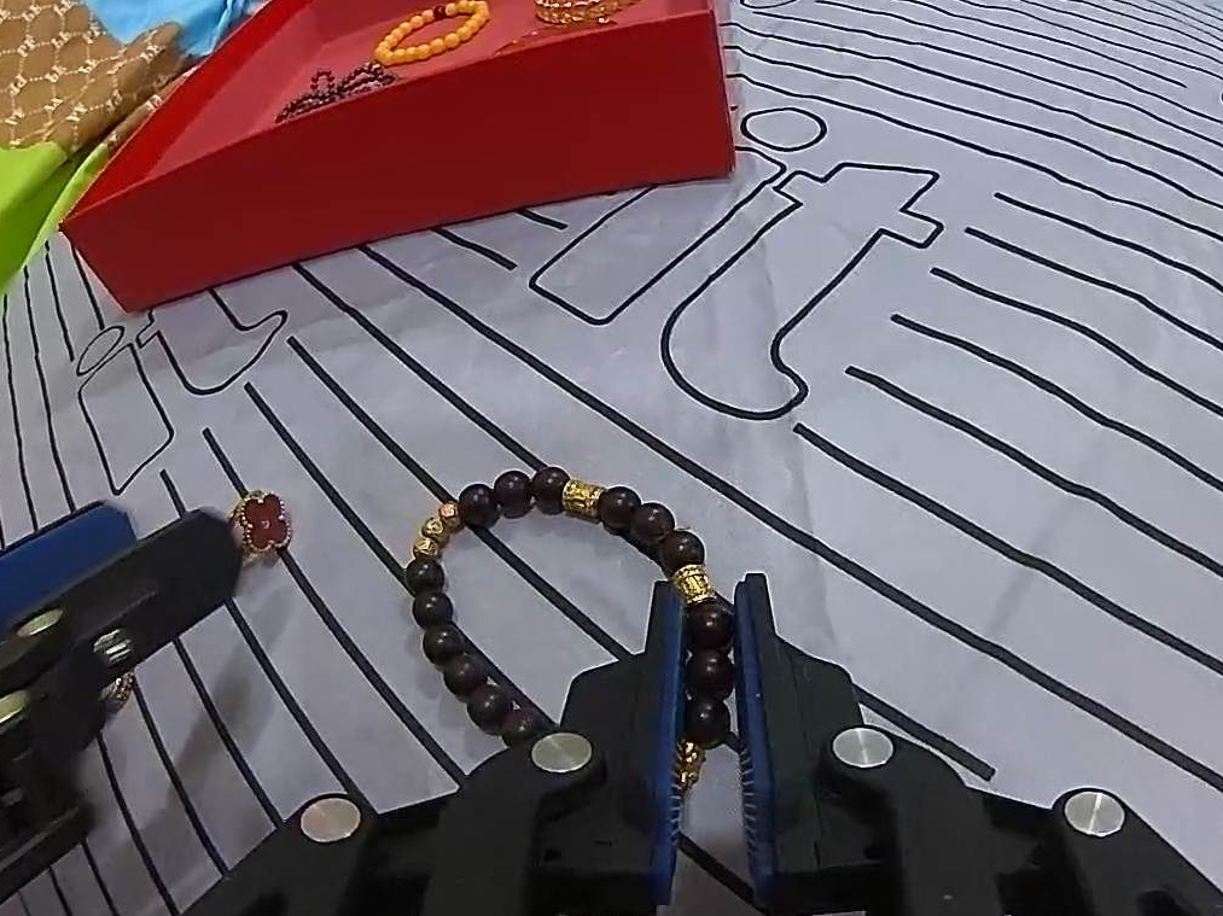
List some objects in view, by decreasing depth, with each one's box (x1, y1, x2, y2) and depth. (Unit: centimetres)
- black bracelet: [273, 63, 396, 123], 27.8 cm
- black bracelet: [403, 466, 736, 787], 11.3 cm

